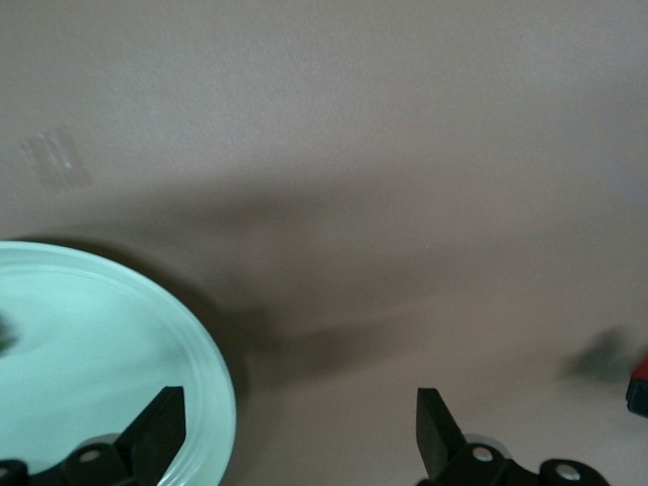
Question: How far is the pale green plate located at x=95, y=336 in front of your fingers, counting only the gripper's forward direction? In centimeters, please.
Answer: 4.7cm

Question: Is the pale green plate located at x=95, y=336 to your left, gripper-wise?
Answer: Yep

